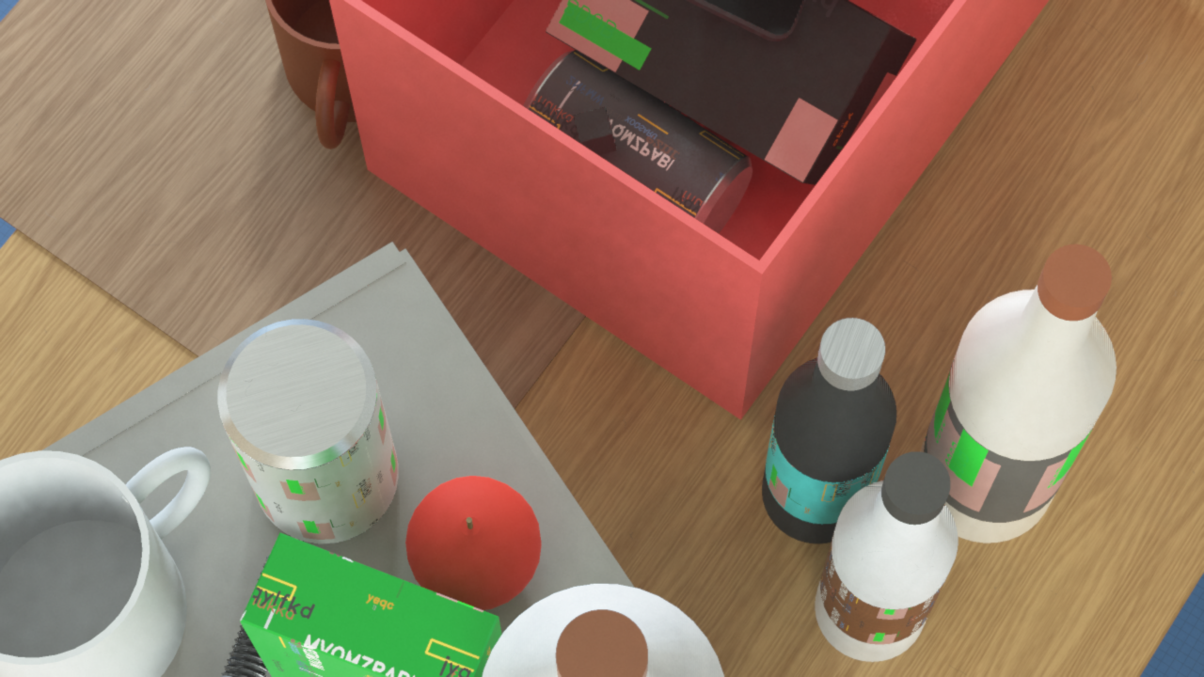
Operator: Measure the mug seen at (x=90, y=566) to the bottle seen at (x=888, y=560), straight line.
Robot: 0.37 m
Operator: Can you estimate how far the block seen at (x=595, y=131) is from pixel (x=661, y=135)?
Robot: 0.04 m
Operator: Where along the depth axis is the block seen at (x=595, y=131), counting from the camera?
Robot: 1.39 m
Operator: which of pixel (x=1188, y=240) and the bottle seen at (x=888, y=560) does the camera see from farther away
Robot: Pixel (x=1188, y=240)
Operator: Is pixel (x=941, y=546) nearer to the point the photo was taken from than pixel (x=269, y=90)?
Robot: Yes
